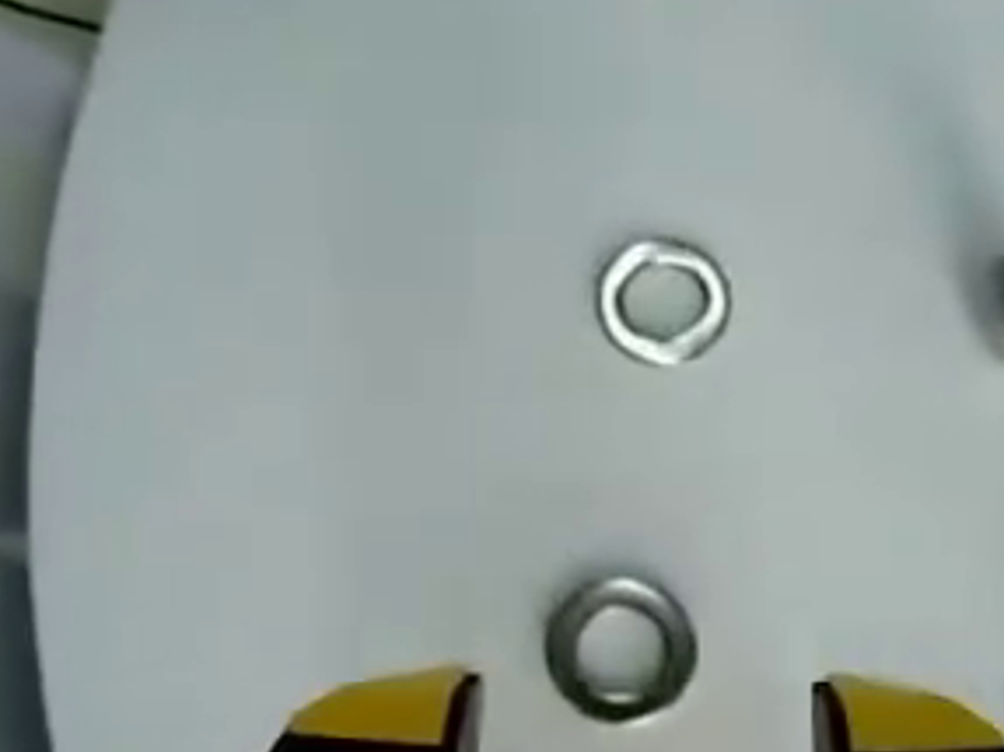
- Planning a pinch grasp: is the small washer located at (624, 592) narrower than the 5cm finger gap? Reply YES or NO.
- YES
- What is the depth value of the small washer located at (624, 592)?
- 16.8cm
